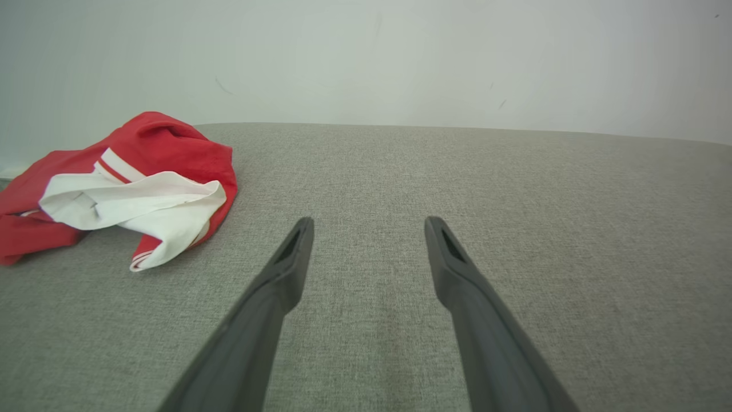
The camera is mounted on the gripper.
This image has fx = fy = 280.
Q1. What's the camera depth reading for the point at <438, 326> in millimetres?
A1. 158

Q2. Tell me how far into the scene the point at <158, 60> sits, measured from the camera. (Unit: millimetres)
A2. 501

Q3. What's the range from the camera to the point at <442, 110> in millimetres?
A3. 561

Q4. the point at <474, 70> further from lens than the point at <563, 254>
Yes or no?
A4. Yes

